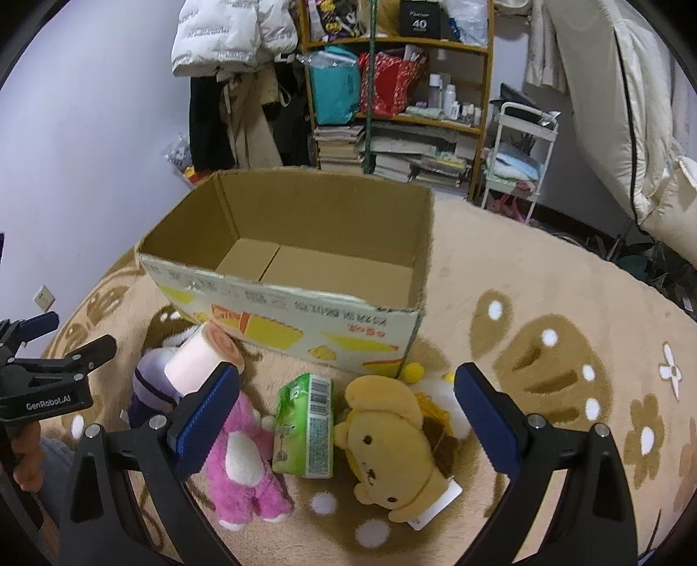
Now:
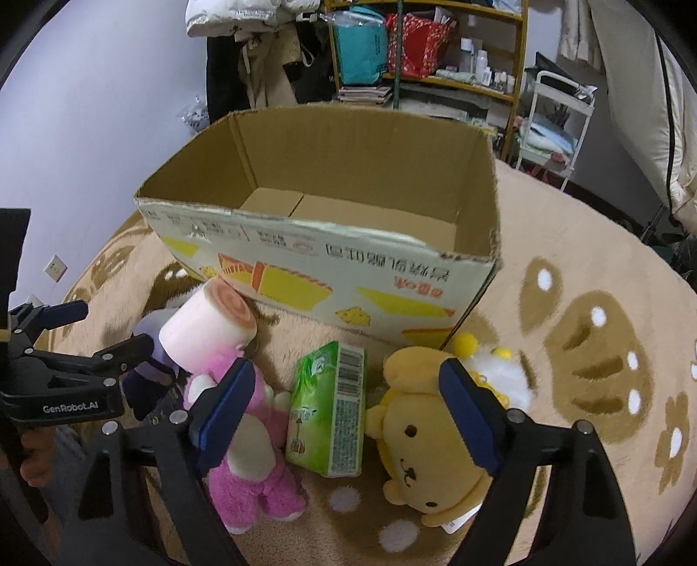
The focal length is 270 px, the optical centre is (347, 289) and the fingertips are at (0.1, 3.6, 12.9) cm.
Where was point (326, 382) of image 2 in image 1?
[301, 405]
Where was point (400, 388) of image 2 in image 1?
[357, 407]
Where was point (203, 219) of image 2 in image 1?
[200, 278]
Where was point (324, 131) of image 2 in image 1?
[295, 192]
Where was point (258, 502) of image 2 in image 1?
[252, 503]
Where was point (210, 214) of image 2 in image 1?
[207, 276]
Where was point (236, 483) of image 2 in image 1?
[233, 487]
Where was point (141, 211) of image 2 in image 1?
[143, 263]
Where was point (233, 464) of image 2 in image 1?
[230, 471]
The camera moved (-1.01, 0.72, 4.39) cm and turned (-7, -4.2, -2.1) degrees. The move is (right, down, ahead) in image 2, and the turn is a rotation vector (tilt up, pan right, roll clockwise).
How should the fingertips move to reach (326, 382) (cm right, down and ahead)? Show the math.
Same point in image 1: (301, 405)
Lens distortion: too large to triangulate
Depth ≈ 13.8 cm
Right of the camera ≈ -1.1 cm
Down from the camera ≈ 5.0 cm
From the fingertips = (right, down, depth) − fingertips = (-1.1, 5.0, 13.8) − (0.1, 3.6, 12.9) = (-1.2, 1.4, 0.9) cm
Is that point where the fingertips would close? maybe
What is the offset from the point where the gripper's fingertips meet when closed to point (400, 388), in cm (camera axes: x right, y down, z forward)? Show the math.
Same point in image 1: (357, 407)
Lens distortion: small
With the camera's turn undone = (357, 407) rotated by (7, 4.2, 2.1) degrees = (372, 371)
Disparity in x = 372 − 400 = -28 px
Pixels from centre = 372 − 347 = 25 px
Depth = (focal length × move right − pixels from centre × move ahead) / disparity = (270 × (-1.01) − 25 × 4.39) / (-28) = (-272.7 − 109.75) / (-28) = -382.45 / (-28) = 13.7 cm
Right of the camera ≈ 2.9 cm
Down from the camera ≈ 5.4 cm
From the fingertips = (right, down, depth) − fingertips = (2.9, 5.4, 13.7) − (0.1, 3.6, 12.9) = (2.8, 1.8, 0.8) cm
Is that point where the fingertips would close? no
